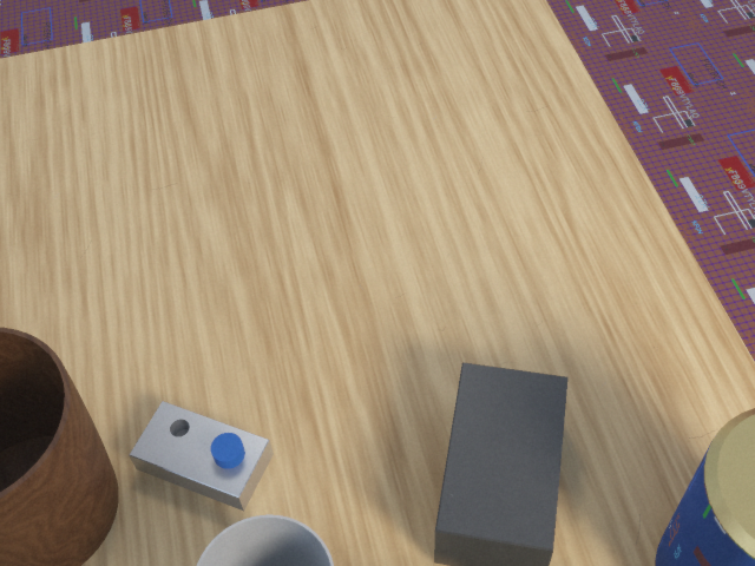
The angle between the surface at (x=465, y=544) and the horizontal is 90°.
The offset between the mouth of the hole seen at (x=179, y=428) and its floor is 1.1cm.
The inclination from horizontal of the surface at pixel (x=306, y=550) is 88°.
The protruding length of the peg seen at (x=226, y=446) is 0.8cm.
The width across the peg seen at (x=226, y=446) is 1.6cm.
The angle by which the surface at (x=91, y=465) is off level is 88°.
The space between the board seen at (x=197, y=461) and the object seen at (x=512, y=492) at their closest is 9.3cm.
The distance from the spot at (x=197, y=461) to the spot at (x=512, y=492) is 16.0cm.
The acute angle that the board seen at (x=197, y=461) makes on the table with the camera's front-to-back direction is 64°.
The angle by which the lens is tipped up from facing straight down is 37°.
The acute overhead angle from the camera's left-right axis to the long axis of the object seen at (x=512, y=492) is 79°.
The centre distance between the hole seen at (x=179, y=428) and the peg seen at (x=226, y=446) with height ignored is 3.2cm.
